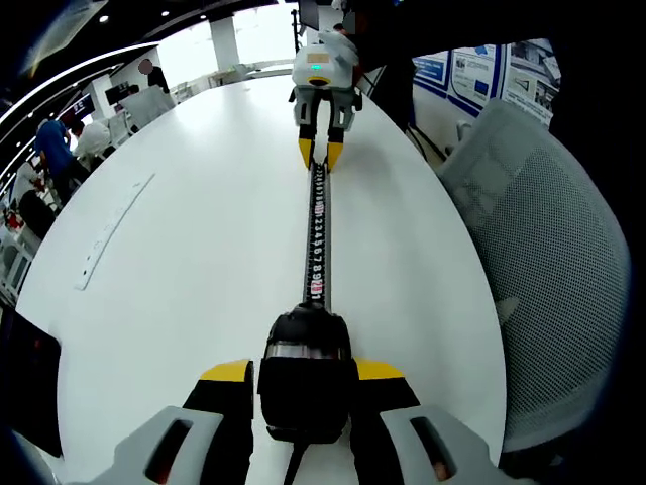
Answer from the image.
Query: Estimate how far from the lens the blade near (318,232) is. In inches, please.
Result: 9.1 inches
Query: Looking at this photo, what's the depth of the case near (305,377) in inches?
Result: 3.1 inches
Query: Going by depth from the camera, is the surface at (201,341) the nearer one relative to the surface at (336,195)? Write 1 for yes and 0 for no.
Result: 1
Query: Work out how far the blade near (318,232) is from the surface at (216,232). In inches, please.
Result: 4.9 inches
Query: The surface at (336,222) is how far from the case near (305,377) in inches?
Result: 7.6 inches
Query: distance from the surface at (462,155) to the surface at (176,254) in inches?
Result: 17.7 inches
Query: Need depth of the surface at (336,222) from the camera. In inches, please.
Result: 9.7 inches
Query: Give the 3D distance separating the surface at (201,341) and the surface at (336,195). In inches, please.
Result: 9.2 inches
